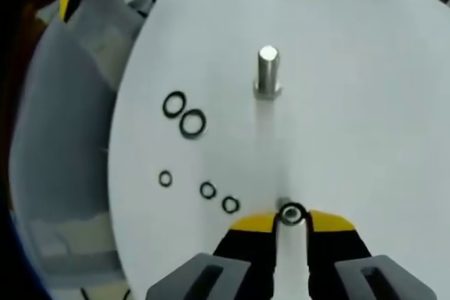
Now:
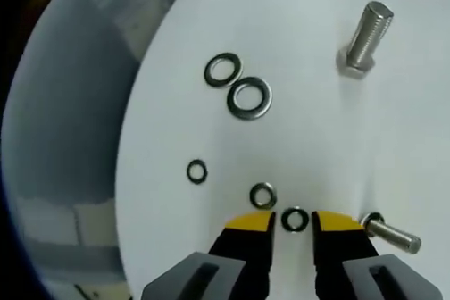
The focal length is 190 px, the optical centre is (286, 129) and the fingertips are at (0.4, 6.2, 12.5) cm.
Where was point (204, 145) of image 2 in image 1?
[167, 159]
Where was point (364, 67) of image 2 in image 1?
[272, 93]
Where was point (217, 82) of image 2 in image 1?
[172, 114]
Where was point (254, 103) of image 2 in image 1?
[197, 127]
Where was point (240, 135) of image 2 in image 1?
[190, 150]
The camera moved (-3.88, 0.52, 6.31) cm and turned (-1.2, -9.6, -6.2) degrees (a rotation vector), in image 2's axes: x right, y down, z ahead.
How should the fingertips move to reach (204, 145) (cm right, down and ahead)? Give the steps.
Same point in image 1: (167, 159)
Lens distortion: too large to triangulate
Estimated depth ≈ 13.2 cm
Right of the camera ≈ -6.2 cm
Down from the camera ≈ 1.2 cm
Offset = (right, down, depth) - fingertips = (-6.2, 1.2, 13.2) - (0.4, 6.2, 12.5) = (-6.6, -5.0, 0.7) cm
If I closed now, would that point be between the fingertips? no
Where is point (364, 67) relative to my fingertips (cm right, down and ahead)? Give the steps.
Same point in image 1: (272, 93)
Lens distortion: too large to triangulate
Estimated depth ≈ 13.9 cm
Right of the camera ≈ 6.3 cm
Down from the camera ≈ -5.0 cm
Offset = (right, down, depth) - fingertips = (6.3, -5.0, 13.9) - (0.4, 6.2, 12.5) = (5.9, -11.2, 1.4) cm
If I closed now, would that point be between the fingertips? no
